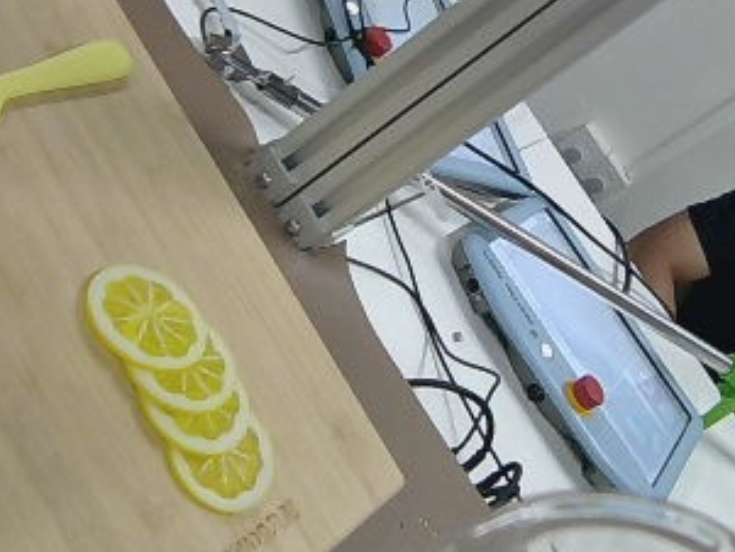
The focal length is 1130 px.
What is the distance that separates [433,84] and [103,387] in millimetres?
230

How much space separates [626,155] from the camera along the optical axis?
254.1 cm

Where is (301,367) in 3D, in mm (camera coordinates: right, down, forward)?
(-33, 46, 595)

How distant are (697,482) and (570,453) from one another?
0.763 ft

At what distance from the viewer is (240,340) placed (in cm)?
57.4

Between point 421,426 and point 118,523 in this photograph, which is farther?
point 421,426

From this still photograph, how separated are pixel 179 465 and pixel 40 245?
0.372 ft

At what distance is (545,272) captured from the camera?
1.066 m

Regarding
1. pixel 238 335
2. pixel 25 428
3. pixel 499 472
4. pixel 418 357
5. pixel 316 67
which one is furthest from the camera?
pixel 316 67

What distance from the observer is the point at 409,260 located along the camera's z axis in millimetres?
962

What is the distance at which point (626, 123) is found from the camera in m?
2.517

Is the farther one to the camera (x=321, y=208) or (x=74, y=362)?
(x=321, y=208)

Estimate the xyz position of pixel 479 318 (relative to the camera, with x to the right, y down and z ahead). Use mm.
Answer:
(98, 37, 992)

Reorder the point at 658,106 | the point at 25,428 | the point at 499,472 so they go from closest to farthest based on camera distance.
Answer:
1. the point at 25,428
2. the point at 499,472
3. the point at 658,106

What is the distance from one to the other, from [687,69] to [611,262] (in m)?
1.331

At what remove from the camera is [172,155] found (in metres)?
0.605

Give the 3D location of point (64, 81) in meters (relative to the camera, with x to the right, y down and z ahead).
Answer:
(-0.148, -0.096, 0.565)

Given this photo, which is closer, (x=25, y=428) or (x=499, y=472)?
(x=25, y=428)

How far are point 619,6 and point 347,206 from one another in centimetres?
19.3

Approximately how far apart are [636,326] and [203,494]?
2.399 feet

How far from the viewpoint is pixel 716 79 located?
2394mm

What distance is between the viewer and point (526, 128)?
1.287m

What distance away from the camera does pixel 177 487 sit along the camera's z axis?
0.501m
